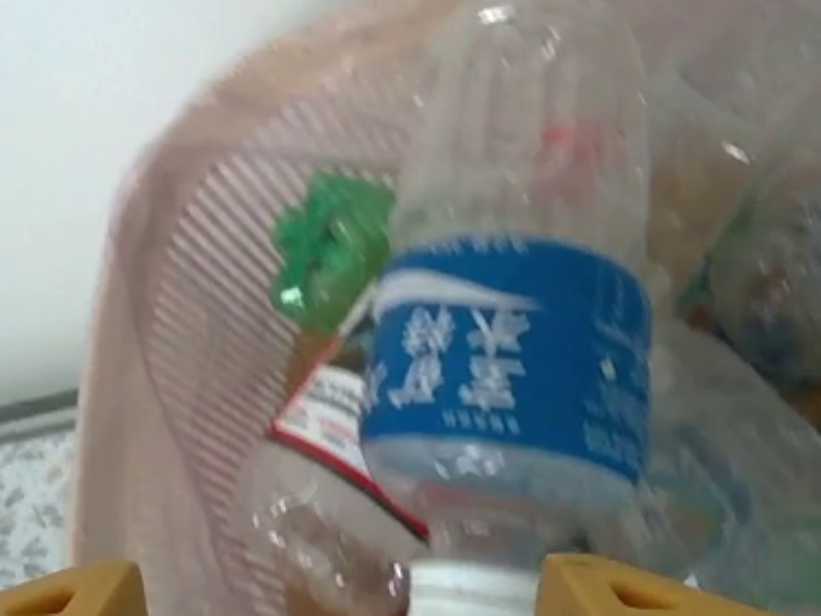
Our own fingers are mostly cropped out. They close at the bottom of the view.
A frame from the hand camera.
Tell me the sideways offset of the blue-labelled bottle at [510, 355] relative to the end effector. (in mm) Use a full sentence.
The sideways correction needed to align the end effector with the blue-labelled bottle at [510, 355] is 34 mm right.
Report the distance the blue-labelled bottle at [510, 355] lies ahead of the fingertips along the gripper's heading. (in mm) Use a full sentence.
The remaining forward travel before the fingers are even with the blue-labelled bottle at [510, 355] is 83 mm.
